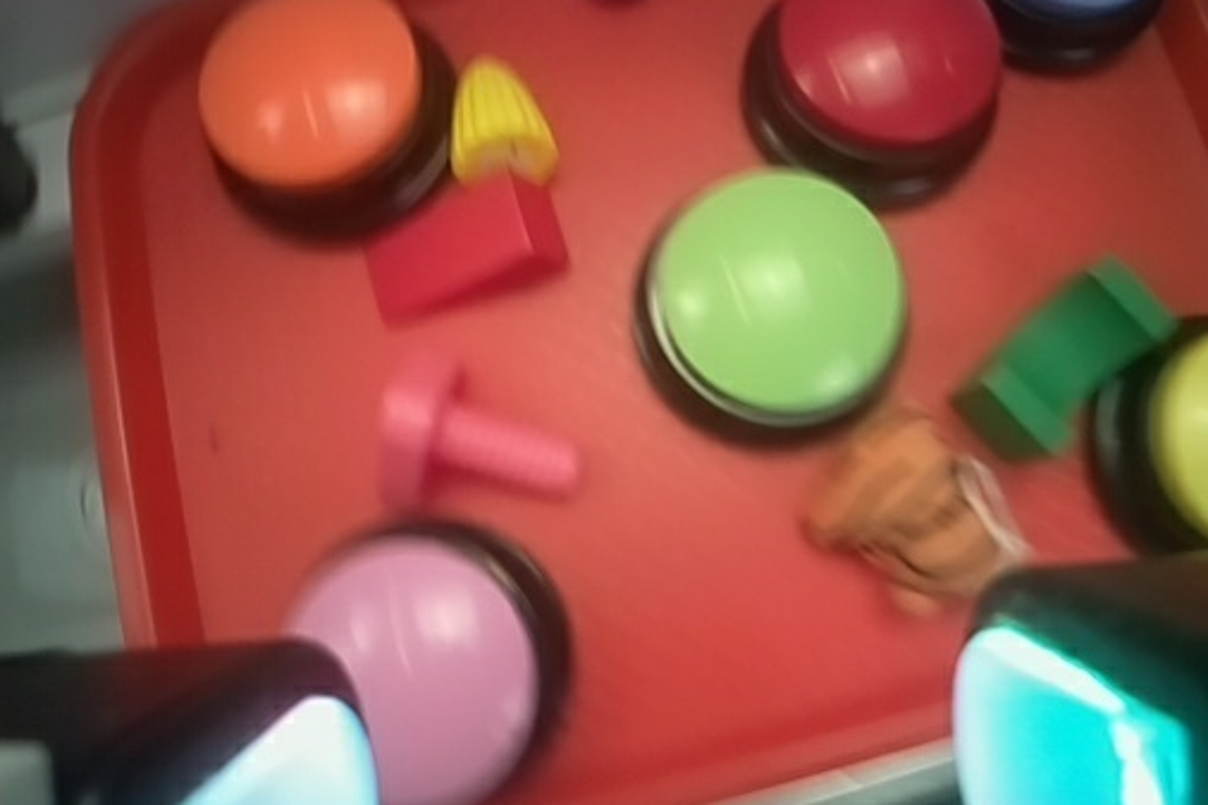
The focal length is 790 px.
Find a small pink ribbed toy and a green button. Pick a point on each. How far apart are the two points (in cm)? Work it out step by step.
Small pink ribbed toy: at (435, 435), depth ≈ 22.0 cm
Green button: at (774, 278), depth ≈ 22.4 cm
Difference across the image ≈ 10.5 cm
Depth difference = 22.4 − 22.0 = 0.4 cm
Total distance = √(difference across the image² + depth difference²) = √(10.5² + 0.4²) = 10.5 cm
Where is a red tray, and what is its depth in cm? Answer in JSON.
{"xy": [748, 662], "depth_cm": 24.1}
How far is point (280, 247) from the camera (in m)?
0.261
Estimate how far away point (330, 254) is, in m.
0.261
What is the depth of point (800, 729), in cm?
23.5
